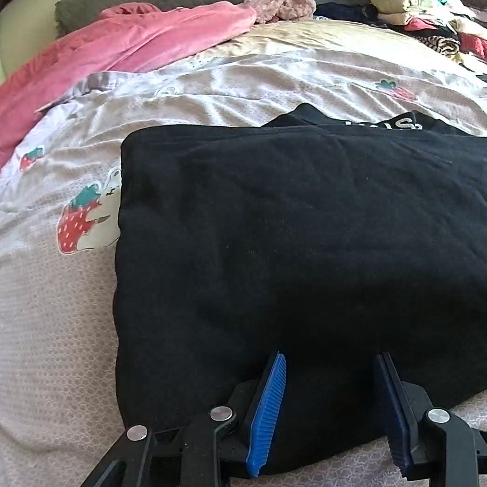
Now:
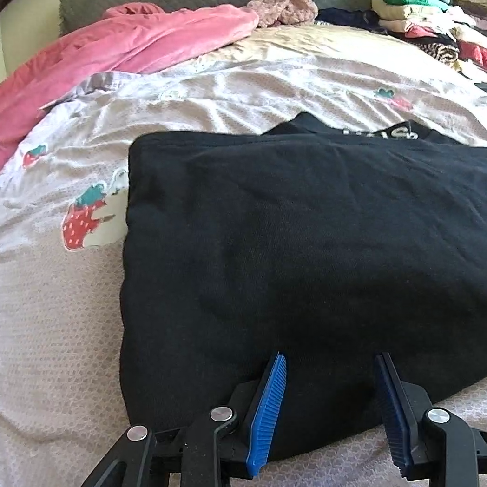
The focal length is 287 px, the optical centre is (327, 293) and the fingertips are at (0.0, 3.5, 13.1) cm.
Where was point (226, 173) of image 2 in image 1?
[224, 169]
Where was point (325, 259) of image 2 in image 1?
[326, 259]
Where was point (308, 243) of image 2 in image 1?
[309, 243]
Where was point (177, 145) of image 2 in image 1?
[172, 141]
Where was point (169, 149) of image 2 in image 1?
[164, 145]
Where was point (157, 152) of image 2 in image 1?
[152, 149]
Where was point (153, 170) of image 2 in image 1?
[147, 168]
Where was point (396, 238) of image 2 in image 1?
[402, 235]
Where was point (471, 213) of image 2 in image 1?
[481, 207]
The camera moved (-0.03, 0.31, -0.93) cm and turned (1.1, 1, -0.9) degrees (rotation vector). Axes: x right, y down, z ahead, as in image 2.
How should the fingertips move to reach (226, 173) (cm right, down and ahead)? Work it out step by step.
Same point in image 1: (224, 169)
Lens distortion: too large to triangulate
Estimated depth ≈ 15.7 cm
Right of the camera ≈ -6.2 cm
Down from the camera ≈ -7.4 cm
From the fingertips = (right, down, depth) − fingertips = (-6.2, -7.4, 15.7) − (0.0, 3.5, 13.1) = (-6.2, -10.9, 2.6) cm
Is that point where the fingertips would close? no
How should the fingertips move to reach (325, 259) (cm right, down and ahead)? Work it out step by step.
Same point in image 1: (326, 259)
Lens distortion: small
Without the rotation = (326, 259) rotated by (-1.1, -1, 0.9) degrees = (321, 265)
Parallax in y = 265 − 259 = 6 px, too small to triangulate
Estimated depth ≈ 13.8 cm
Right of the camera = (x − centre x) × depth ÷ focal length = (325 − 327) × 13.8 ÷ 287 = -0.1 cm
Down from the camera = (y − centre y) × depth ÷ focal length = (259 − 293) × 13.8 ÷ 287 = -1.6 cm
From the fingertips = (right, down, depth) − fingertips = (-0.1, -1.6, 13.8) − (0.0, 3.5, 13.1) = (-0.1, -5.1, 0.7) cm
Is that point where the fingertips would close? no
